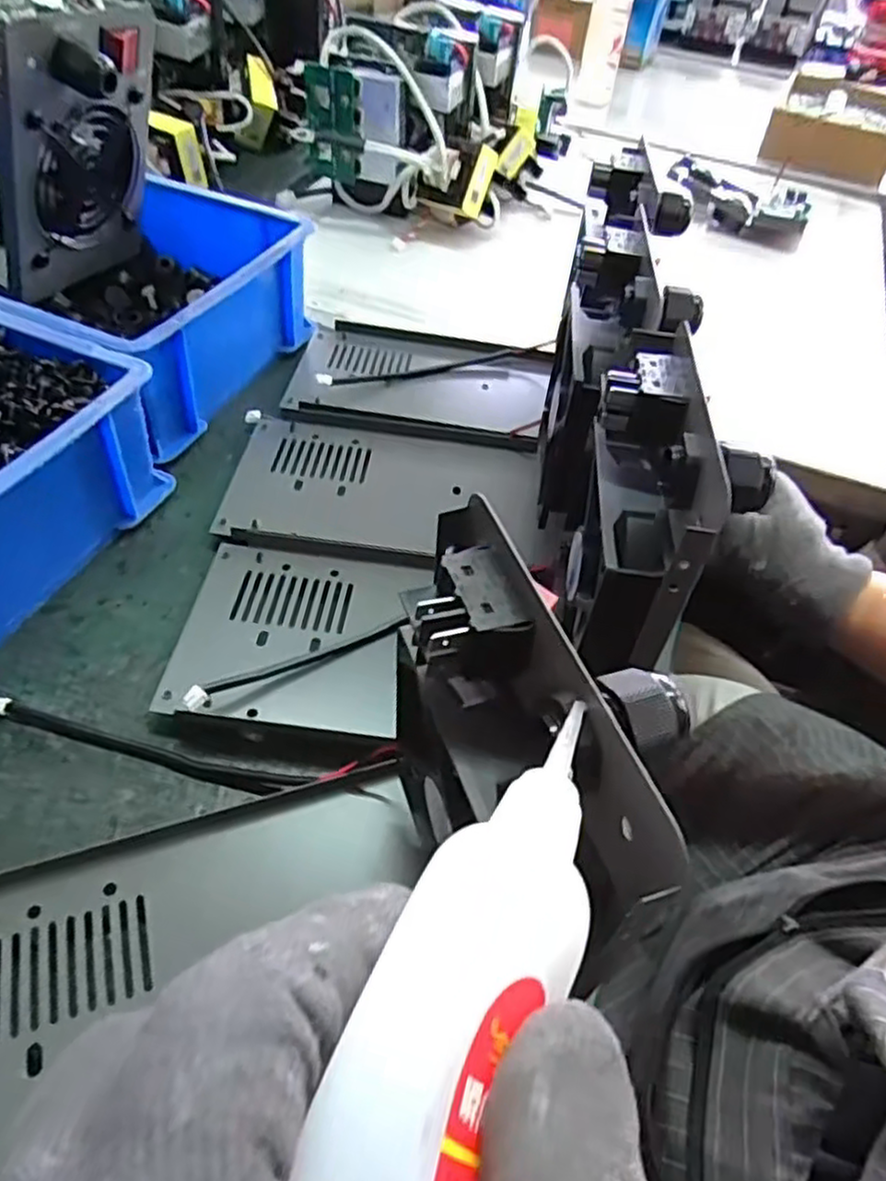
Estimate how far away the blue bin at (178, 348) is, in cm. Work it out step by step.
Edges: (147, 176), (169, 462)
Actual size ≈ 19.1 cm
Size in the image = sqrt((169 - 147)^2 + (462 - 176)^2) = 287 px
Focal length ≈ 730 px
Distance = focal length * actual size / size in the image = 730 * 19.1 / 287 = 48.6 cm
